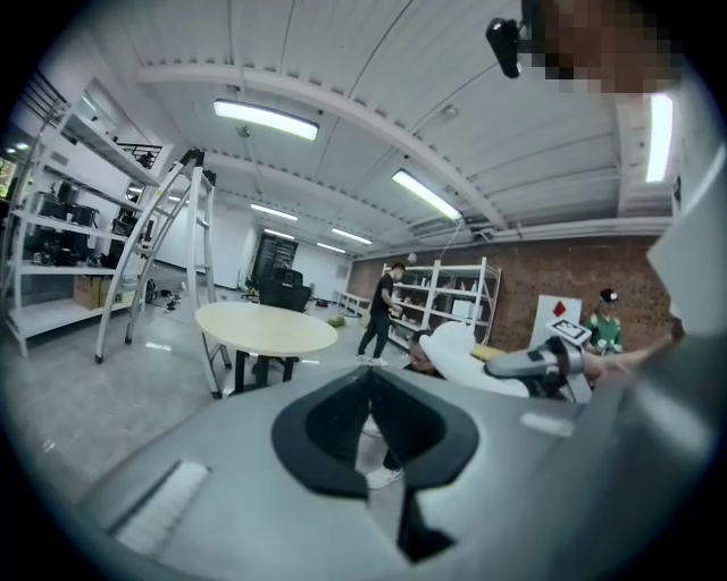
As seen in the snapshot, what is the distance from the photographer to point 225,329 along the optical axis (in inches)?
25.78

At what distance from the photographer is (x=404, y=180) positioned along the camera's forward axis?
5.489ft

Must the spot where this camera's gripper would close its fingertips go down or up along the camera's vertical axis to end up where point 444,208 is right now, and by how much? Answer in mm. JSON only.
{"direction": "up", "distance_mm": 1015}

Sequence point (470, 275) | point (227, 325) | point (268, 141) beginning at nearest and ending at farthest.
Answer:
point (227, 325) < point (268, 141) < point (470, 275)

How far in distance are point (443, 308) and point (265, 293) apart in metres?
2.98

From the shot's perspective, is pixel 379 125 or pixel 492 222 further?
pixel 492 222

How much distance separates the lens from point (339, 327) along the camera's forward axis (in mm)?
3901

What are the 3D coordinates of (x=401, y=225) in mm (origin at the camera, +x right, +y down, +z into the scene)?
(759, -1244, 3484)

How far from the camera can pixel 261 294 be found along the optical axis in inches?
52.94

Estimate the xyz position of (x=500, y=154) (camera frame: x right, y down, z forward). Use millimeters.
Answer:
(1361, -1307, 1208)

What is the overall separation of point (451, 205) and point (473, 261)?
1404 millimetres

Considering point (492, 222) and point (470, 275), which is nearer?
point (492, 222)

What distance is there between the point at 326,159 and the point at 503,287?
3208 millimetres

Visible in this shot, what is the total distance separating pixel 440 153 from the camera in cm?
150.7

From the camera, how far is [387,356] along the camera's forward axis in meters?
2.74

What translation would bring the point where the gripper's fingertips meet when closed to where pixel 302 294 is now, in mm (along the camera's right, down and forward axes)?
(-580, 46, 1383)

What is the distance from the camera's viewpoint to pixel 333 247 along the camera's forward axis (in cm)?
533.1

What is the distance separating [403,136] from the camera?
1307 mm

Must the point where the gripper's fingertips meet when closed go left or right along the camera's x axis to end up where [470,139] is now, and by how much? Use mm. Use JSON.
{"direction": "right", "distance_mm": 997}

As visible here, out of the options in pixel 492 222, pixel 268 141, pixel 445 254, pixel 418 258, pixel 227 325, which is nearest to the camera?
pixel 227 325

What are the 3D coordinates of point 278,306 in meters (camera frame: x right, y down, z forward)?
(-0.786, 0.212, 1.440)

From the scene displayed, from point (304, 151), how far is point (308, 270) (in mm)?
3762

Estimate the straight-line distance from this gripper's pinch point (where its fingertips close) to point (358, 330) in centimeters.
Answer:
409.8

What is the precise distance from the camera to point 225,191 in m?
3.25

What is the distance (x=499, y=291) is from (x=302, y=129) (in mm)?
3235

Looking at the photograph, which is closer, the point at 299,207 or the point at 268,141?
the point at 268,141

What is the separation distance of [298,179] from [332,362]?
2908 mm
